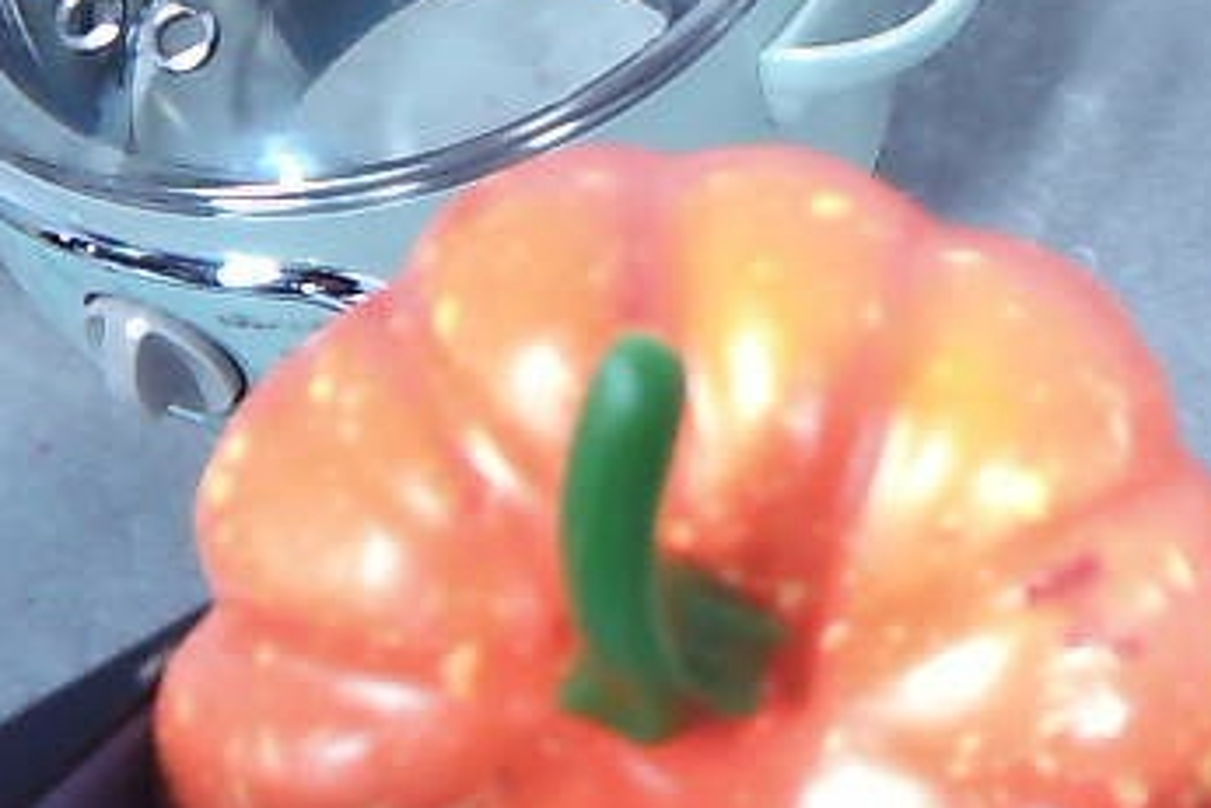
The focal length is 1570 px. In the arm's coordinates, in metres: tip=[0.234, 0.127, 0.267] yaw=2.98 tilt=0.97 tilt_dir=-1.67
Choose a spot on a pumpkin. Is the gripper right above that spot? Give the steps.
Pumpkin: at (740, 697)
Where the gripper would land: (726, 645)
Gap right in the image ≈ 0.003 m
Gap up in the image ≈ -0.020 m
Image right, in the arm's axes = (cos(yaw), sin(yaw)) = (cos(2.98), sin(2.98)) = (-0.987, 0.161)
Image up, in the arm's axes = (-sin(yaw), cos(yaw)) = (-0.161, -0.987)
Move = gap right · image right + gap up · image up = 0.003 · (-0.987, 0.161) + (-0.020) · (-0.161, -0.987) = (0.000, 0.020) m
Target = tip + move = (0.234, 0.127) + (0.000, 0.020) = (0.234, 0.147) m
Length of the move = √(0.000² + 0.020²) = 0.02000 m
Lined up (within 0.02 m)? 0.02000 ≥ 0.02, so no
